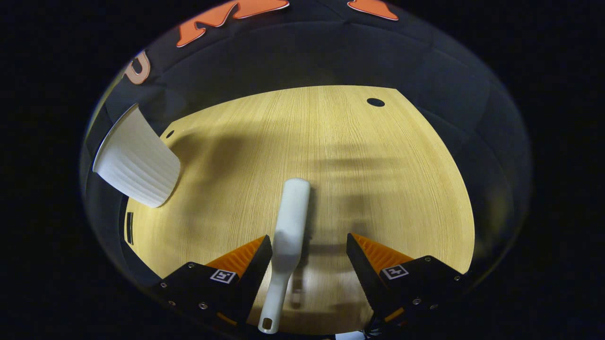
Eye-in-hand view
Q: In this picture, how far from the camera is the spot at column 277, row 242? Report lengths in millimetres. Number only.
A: 160
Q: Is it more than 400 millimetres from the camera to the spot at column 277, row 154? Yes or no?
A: no
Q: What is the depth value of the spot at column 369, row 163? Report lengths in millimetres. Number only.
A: 244
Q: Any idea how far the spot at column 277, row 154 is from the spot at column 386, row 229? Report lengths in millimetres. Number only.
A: 231
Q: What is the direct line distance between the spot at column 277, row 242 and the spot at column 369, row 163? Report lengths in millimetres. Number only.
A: 202
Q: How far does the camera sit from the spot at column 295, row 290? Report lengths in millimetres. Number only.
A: 165
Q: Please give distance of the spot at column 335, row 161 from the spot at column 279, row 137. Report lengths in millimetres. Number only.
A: 126
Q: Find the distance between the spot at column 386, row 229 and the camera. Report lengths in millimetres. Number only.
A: 188
